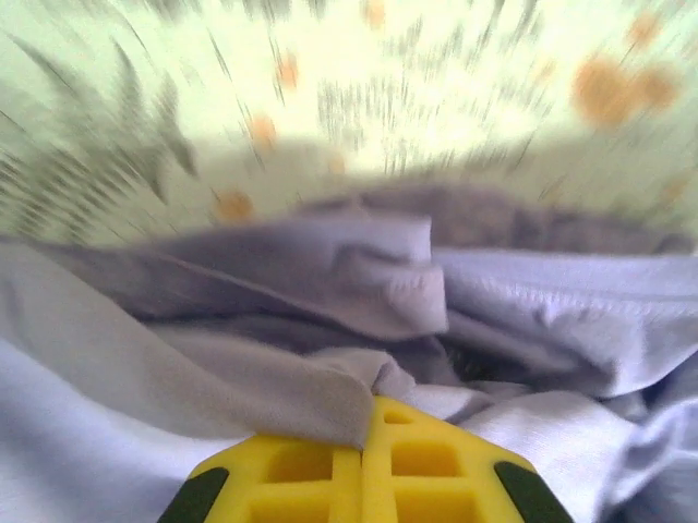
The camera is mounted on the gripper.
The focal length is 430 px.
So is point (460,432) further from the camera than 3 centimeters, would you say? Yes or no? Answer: Yes
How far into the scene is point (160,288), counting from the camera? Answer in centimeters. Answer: About 18.4 centimeters
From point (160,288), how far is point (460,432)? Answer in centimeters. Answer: About 15.1 centimeters
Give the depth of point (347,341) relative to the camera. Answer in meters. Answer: About 0.180 meters
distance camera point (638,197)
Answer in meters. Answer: About 0.267 meters
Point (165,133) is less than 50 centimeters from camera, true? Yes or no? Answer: Yes
